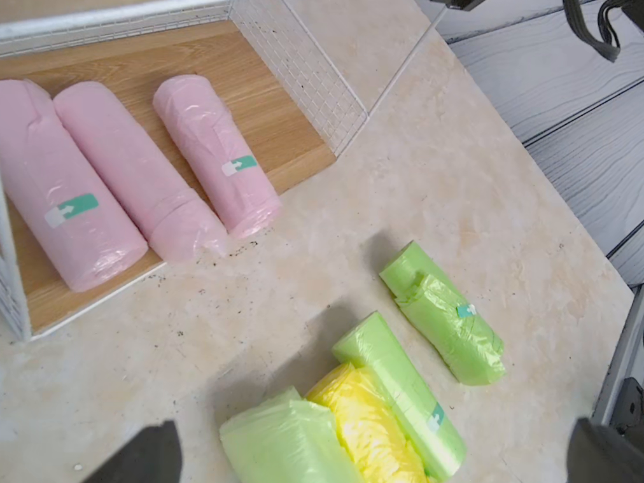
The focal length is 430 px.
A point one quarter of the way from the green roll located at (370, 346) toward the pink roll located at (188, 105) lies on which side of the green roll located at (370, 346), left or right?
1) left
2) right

1)

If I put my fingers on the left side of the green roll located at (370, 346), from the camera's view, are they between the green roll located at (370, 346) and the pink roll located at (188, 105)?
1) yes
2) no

1)

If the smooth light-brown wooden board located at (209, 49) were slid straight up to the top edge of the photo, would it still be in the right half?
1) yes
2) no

2)

